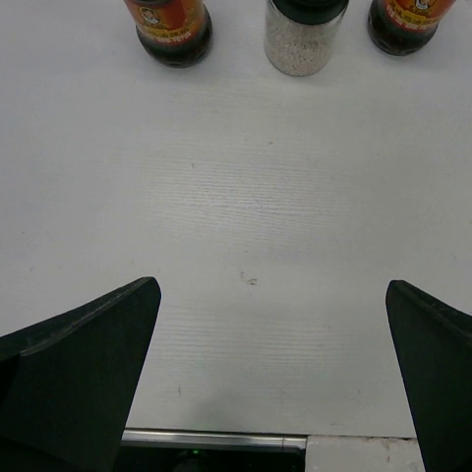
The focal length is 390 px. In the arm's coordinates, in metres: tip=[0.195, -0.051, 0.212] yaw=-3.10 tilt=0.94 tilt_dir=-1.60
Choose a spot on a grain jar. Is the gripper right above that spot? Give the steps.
Grain jar: at (304, 39)
Spot straight below the gripper: (261, 271)
Error right in the image ~ 0.031 m
Error up in the image ~ 0.182 m
Image right, in the arm's axes = (cos(yaw), sin(yaw)) = (cos(-3.10), sin(-3.10)) = (-0.999, -0.042)
Image up, in the arm's axes = (-sin(yaw), cos(yaw)) = (0.042, -0.999)
Move = error right * image right + error up * image up = 0.031 * (-0.999, -0.042) + 0.182 * (0.042, -0.999) = (-0.023, -0.183) m
Goal = tip + move = (0.195, -0.051) + (-0.023, -0.183) = (0.172, -0.234) m
Distance to move = sqrt((-0.023)**2 + (-0.183)**2) = 0.184 m
Lined up (within 0.02 m)? 0.184 >= 0.02, so no
